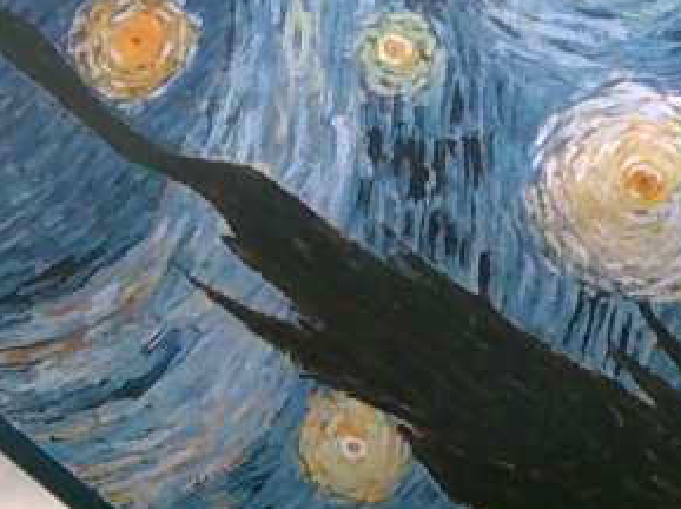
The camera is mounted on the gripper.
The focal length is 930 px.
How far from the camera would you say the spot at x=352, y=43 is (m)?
0.096 m
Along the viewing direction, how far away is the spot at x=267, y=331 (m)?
0.093 m
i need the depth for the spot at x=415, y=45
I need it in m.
0.096 m
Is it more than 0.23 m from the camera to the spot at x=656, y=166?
no
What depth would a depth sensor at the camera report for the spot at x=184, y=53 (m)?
0.098 m
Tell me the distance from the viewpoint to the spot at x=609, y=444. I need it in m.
0.092 m
